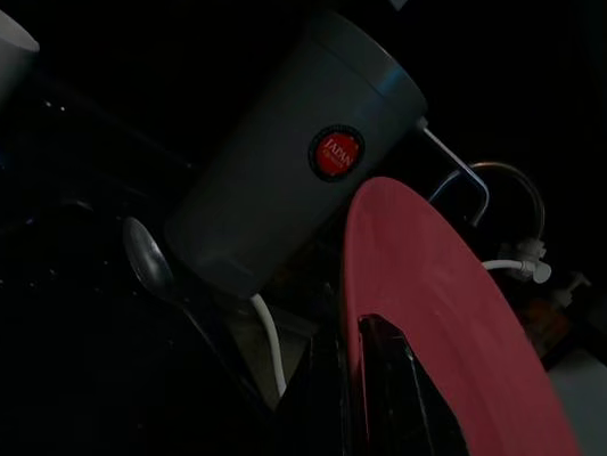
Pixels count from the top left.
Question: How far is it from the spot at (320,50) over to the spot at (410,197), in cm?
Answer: 21.9 cm.

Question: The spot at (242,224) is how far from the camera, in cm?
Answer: 39.5 cm.

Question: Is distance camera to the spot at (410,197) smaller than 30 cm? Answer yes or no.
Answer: Yes.

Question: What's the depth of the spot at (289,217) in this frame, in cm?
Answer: 40.2 cm.

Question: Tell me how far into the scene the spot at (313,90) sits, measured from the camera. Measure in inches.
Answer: 14.7 in.

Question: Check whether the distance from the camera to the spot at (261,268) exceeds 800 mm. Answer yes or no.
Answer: No.

